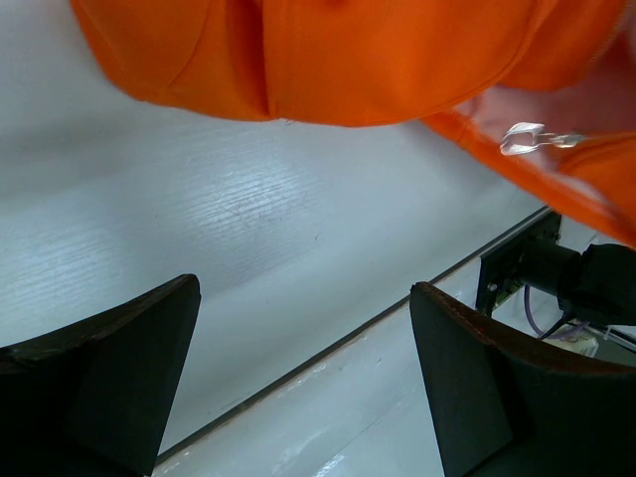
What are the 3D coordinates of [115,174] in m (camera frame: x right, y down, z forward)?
(-0.098, -0.033, 0.188)

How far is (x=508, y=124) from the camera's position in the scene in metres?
0.249

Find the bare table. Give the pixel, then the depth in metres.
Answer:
(199, 219), 0.223 metres

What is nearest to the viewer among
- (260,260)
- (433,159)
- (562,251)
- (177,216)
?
(177,216)

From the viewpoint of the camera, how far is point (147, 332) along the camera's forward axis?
0.353 ft

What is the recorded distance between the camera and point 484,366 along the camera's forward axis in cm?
8.2

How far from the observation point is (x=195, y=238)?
22.6cm

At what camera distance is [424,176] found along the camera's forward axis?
34.3 centimetres

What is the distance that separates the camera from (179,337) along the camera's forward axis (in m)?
0.132

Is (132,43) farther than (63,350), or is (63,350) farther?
(132,43)

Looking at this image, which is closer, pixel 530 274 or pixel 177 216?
pixel 177 216

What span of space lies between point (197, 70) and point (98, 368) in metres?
0.127

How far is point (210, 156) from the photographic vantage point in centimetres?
21.4

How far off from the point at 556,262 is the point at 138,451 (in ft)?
1.650

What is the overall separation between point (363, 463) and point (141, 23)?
0.480 m

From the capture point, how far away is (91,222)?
0.188m

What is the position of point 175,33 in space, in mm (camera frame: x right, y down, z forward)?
(-56, -82, 152)

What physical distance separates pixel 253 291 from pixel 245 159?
91 millimetres
